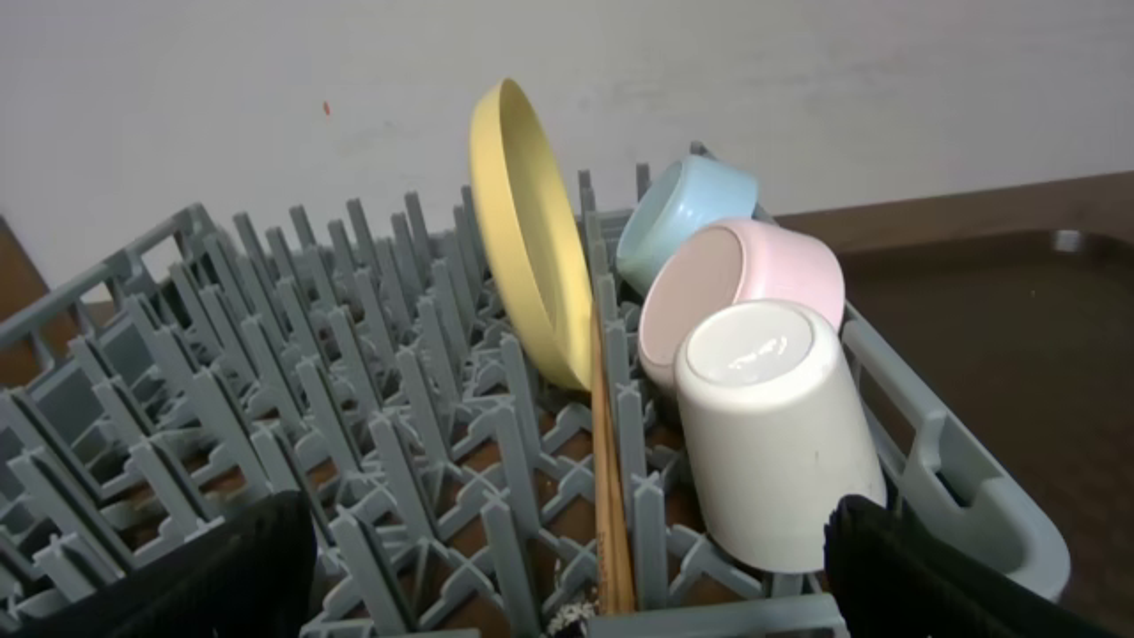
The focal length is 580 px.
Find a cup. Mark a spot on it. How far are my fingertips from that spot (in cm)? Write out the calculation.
Where the fingertips would meet: at (565, 523), depth ≈ 9.5 cm
Cup: at (776, 433), depth ≈ 18.6 cm
Forward = object depth − fingertip depth = 18.6 − 9.5 = 9.1 cm
Right of the fingertips ≈ 6.7 cm
Down from the fingertips ≈ 0.3 cm
Distance = √(forward² + right² + down²) = √(9.1² + 6.7² + 0.3²) = 11.3 cm
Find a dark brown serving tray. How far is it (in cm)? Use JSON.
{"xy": [1001, 311], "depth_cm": 41.6}
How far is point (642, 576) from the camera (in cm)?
22.2
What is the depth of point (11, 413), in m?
0.30
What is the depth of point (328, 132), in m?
0.55
